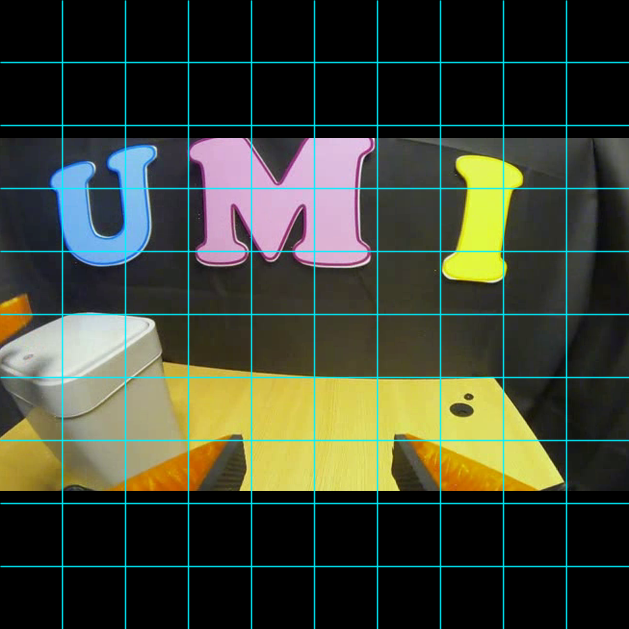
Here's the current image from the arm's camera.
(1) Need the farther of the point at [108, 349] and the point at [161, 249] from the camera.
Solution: The point at [161, 249].
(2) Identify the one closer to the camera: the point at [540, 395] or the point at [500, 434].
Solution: The point at [500, 434].
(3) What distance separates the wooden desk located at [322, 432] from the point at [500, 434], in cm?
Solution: 39.0 centimeters.
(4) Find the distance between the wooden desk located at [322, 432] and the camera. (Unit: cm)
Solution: 57.0 centimeters.
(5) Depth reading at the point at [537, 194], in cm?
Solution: 54.6 centimeters.
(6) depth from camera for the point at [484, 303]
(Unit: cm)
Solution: 65.6 centimeters.
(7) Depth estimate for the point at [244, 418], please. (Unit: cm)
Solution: 60.0 centimeters.
